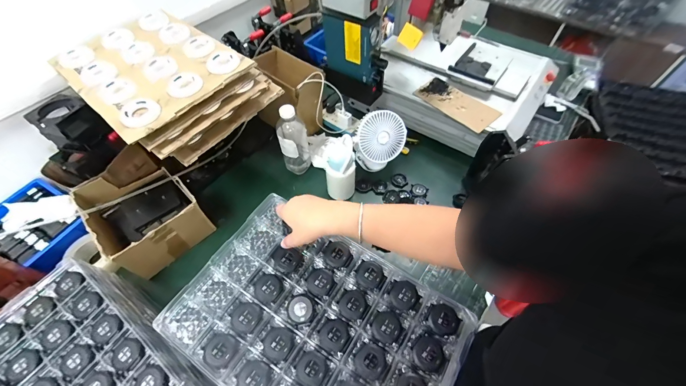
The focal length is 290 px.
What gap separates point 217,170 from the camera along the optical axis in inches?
35.84

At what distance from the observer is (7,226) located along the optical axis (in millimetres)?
747

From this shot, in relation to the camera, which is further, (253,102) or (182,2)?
(182,2)

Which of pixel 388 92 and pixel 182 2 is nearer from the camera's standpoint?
pixel 388 92

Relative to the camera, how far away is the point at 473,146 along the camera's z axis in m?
0.915

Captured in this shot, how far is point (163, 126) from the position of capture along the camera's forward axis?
58.2 cm

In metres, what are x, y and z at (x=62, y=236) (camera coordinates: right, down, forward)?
(-0.715, 0.110, 0.736)

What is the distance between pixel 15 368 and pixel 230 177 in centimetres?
57.3

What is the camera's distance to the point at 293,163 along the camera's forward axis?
0.917m

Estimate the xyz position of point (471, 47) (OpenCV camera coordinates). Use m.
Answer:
(0.476, -0.540, 1.071)

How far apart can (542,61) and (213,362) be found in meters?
1.303

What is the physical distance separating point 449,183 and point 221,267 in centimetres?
72.2

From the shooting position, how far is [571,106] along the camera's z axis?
1.127 meters

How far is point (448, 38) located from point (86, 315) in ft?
3.408

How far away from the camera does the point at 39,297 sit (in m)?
0.546

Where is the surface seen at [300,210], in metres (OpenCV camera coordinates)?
(-0.066, 0.027, 0.453)

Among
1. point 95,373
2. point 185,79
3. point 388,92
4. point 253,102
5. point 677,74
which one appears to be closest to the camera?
point 95,373

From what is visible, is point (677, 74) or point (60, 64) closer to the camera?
point (60, 64)

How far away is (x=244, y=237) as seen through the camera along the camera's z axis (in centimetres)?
55.9

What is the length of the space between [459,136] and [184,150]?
2.565 feet

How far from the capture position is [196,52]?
0.709 m

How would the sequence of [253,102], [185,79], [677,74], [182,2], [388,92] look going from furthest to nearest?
1. [677,74]
2. [182,2]
3. [388,92]
4. [253,102]
5. [185,79]

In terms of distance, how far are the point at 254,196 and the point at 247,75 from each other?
0.358 meters
